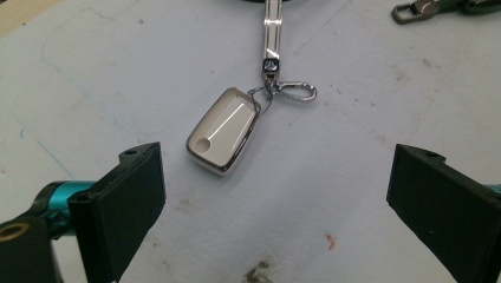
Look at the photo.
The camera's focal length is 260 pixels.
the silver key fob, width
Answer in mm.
38 millimeters
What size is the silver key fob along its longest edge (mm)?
68 millimeters
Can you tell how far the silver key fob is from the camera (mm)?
201 millimeters
